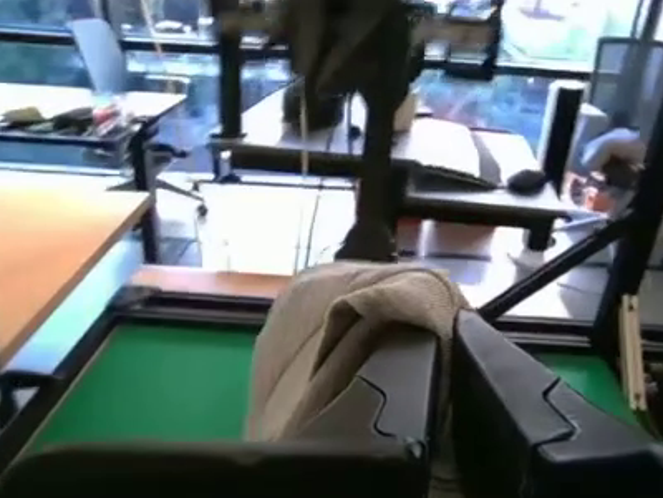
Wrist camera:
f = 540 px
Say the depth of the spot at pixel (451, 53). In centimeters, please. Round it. 33 centimeters
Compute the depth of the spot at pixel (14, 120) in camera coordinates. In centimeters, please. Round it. 208 centimeters
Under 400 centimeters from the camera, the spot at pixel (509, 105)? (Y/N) Y
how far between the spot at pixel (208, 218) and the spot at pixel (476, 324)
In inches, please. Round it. 121 inches
